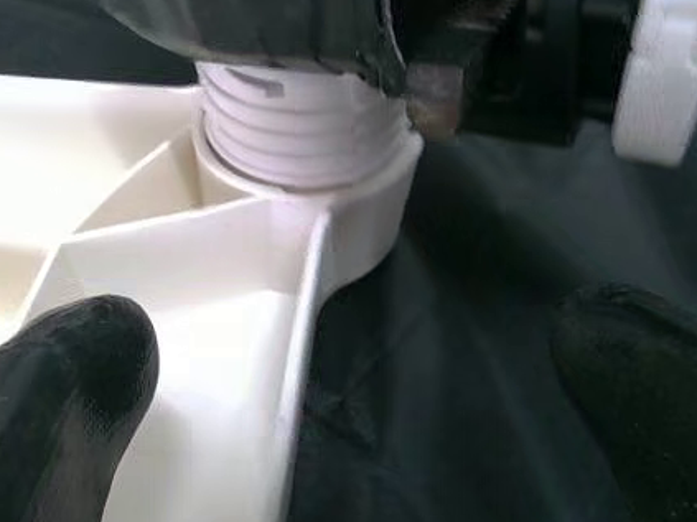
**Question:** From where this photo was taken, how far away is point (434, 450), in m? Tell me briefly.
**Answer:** The depth of point (434, 450) is 0.186 m.

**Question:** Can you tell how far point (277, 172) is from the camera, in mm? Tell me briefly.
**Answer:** Along the camera's viewing axis, point (277, 172) is 163 mm out.

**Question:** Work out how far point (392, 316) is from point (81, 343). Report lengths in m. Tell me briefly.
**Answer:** The segment joining point (392, 316) and point (81, 343) has a length of 0.141 m.

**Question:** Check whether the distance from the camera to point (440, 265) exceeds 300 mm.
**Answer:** No

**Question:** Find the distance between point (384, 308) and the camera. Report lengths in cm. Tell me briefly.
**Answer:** Measured from the camera, point (384, 308) is 21.1 cm away.

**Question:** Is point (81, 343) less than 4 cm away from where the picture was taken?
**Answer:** No

